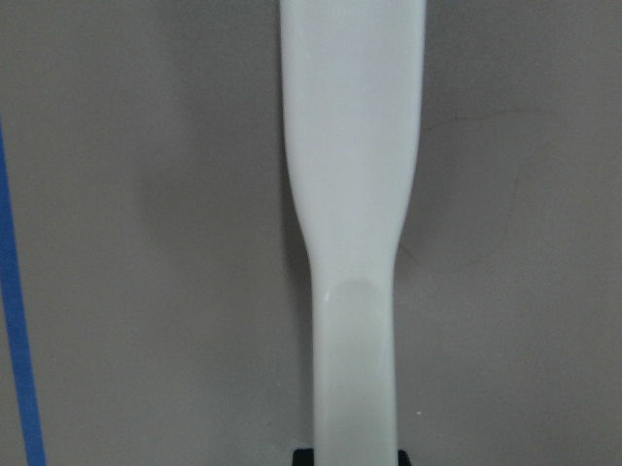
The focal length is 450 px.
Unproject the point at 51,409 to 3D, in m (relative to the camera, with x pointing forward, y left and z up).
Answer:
(0.228, 0.133, -0.091)

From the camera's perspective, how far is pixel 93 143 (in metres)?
0.20

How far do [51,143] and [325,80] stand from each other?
5.03 inches

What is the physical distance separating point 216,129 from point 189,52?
1.31 inches

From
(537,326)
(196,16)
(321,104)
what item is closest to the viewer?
(321,104)

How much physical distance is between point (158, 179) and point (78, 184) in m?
0.04

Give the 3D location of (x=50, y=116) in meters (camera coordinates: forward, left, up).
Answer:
(0.197, 0.115, 0.051)

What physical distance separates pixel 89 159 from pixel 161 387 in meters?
0.12

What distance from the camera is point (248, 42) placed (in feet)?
0.62

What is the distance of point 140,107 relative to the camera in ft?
0.64

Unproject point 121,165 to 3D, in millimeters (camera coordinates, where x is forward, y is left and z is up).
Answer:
(201, 85, 30)

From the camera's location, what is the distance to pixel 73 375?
22.4 centimetres

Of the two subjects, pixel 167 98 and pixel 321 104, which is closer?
pixel 321 104

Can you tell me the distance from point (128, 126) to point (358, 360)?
0.14 metres

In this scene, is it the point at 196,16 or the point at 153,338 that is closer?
the point at 196,16

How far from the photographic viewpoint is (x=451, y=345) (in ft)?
0.71

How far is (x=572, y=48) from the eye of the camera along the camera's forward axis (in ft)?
0.61

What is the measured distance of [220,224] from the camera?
0.21 meters

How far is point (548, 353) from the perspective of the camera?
0.22 metres

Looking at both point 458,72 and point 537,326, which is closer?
point 458,72

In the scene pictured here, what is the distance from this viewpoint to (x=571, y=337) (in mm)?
216

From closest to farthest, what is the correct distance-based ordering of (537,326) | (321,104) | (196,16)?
(321,104) → (196,16) → (537,326)

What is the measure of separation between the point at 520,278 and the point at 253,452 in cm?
15.9
